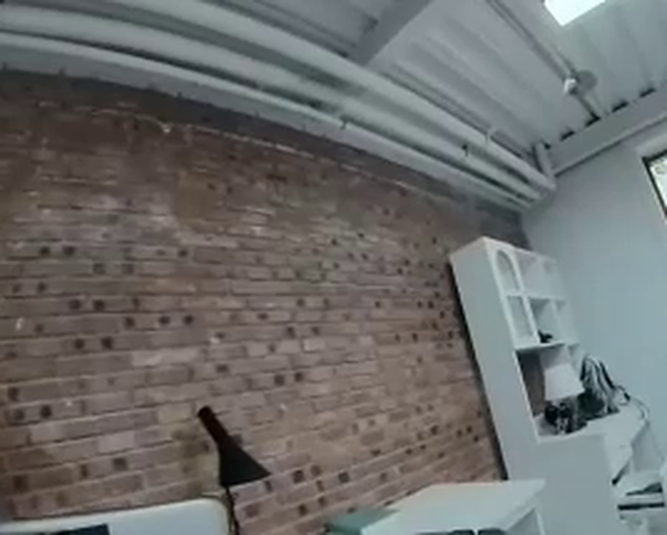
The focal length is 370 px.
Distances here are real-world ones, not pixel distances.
Calculate the distance from the spot at x=247, y=337 to the spot at x=237, y=58. Round it. Answer: 3 feet
Please verify whether the lens is less than 13 feet from the spot at x=476, y=255. (Y/N) Answer: Y
In this image, which is closer: the spot at x=319, y=289 or the spot at x=643, y=327? Answer: the spot at x=319, y=289
The spot at x=237, y=58 closer than 8.8 feet to the lens? (Y/N) Answer: Y
ok so the spot at x=347, y=38 and the spot at x=426, y=162, which one is further away from the camera in this shot Answer: the spot at x=426, y=162
How far does the camera sit from the spot at x=247, y=337? Round it. Answer: 4 feet
How much distance lies between the spot at x=319, y=289 and the spot at x=476, y=255, point to point? Round it. Answer: 3 feet
